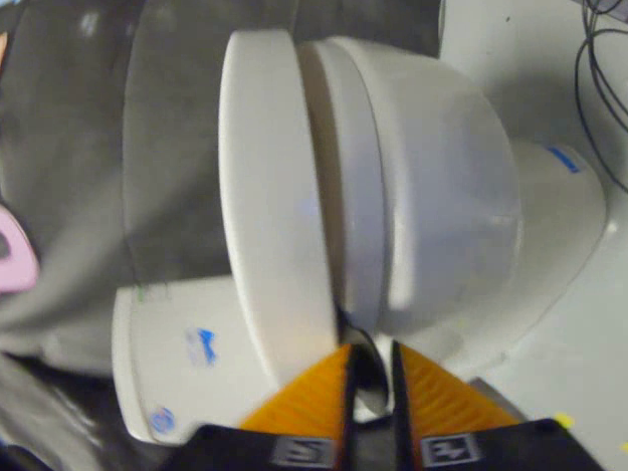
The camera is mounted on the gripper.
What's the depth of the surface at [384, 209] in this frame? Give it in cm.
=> 13.9 cm
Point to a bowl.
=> [434, 187]
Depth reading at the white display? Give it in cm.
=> not found
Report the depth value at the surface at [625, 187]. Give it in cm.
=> 25.5 cm
